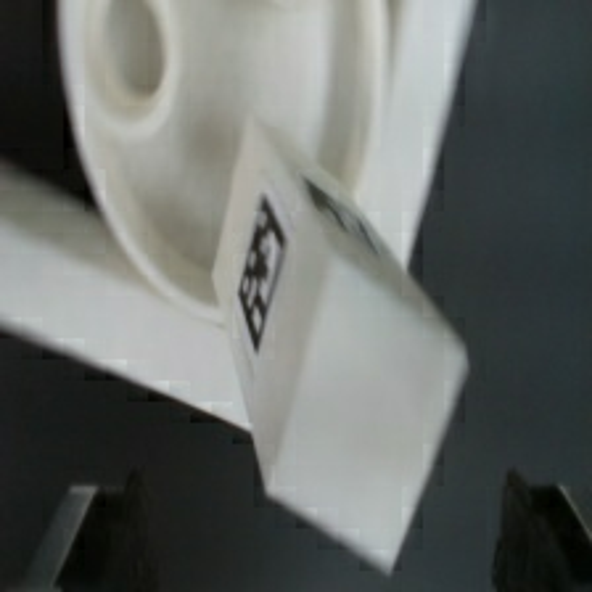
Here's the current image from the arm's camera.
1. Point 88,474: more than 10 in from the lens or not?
No.
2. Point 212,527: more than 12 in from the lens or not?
No.
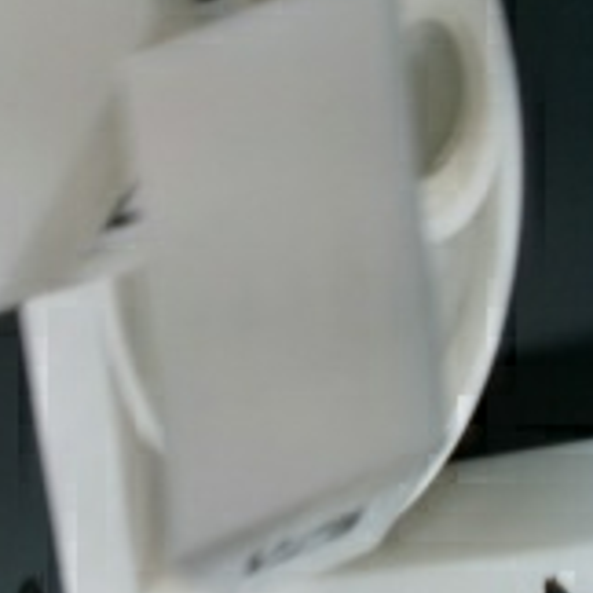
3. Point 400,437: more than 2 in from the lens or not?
Yes.
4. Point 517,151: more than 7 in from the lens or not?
No.
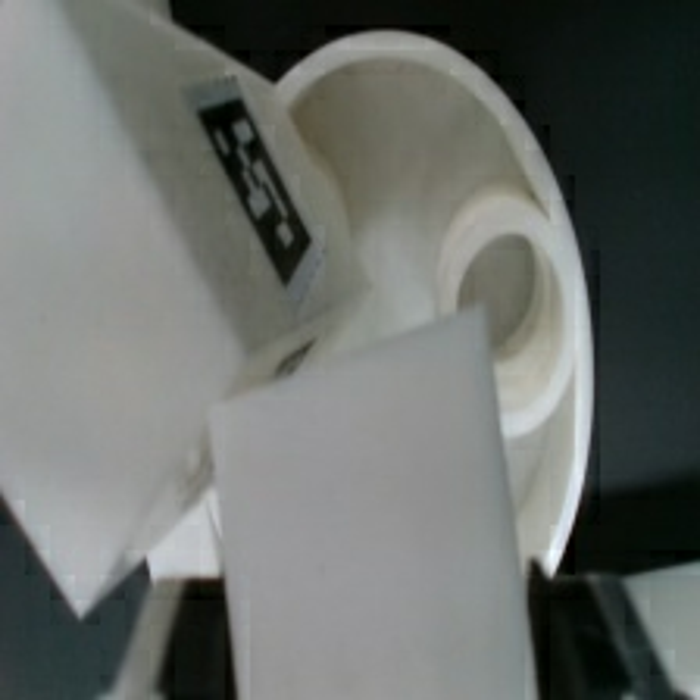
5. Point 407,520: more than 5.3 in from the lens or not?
No.
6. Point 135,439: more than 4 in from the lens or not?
No.
